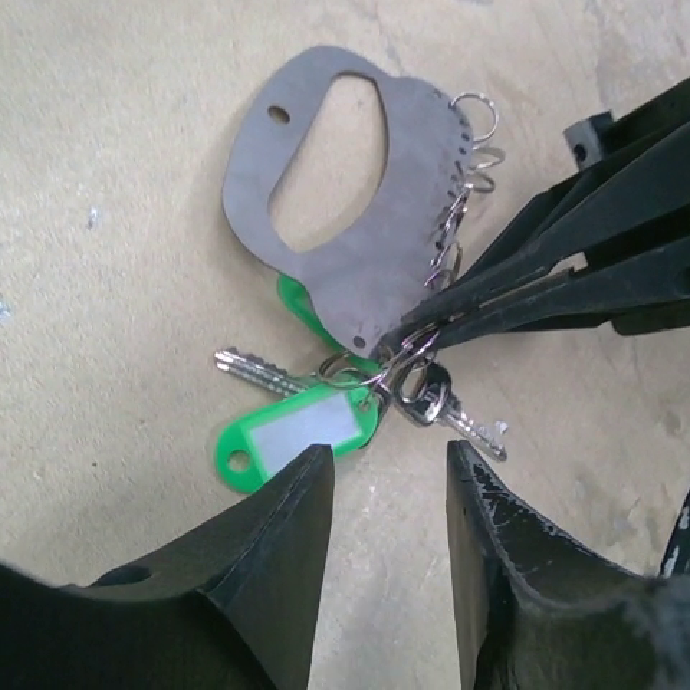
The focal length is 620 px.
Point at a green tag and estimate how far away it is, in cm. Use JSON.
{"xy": [327, 416], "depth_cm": 18.1}
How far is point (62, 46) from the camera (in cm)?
18.4
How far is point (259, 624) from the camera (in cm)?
7.5
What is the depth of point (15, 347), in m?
0.153
